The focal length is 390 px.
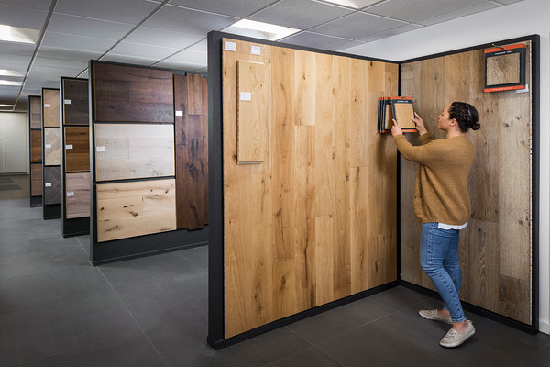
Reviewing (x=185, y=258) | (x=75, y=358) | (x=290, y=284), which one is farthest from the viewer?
(x=185, y=258)

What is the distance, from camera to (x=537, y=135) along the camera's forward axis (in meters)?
2.60

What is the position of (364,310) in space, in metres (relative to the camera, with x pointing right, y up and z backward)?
(0.71, -1.01, -3.07)

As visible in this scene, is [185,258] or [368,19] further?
[185,258]

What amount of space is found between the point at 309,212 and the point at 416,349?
3.77ft

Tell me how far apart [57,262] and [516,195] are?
450cm

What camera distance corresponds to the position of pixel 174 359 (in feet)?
7.82

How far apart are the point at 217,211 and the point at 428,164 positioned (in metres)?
1.43

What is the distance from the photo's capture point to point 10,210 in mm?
7457

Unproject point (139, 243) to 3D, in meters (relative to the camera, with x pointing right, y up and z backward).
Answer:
(-1.58, -0.70, -4.54)

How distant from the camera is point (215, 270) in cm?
249

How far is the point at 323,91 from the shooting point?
2.91 metres

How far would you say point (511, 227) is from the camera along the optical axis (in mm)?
2738

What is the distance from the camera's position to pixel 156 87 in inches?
177

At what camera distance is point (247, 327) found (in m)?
2.64

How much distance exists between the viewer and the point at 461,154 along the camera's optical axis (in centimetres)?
251

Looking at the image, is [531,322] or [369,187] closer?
[531,322]

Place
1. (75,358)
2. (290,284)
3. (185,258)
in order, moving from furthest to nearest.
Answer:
(185,258) > (290,284) > (75,358)

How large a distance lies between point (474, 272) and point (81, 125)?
5136 millimetres

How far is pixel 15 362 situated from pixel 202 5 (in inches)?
106

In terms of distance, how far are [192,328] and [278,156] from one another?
4.53 feet

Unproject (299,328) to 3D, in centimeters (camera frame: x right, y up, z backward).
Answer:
(17, -104, -277)

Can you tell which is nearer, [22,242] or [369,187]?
[369,187]
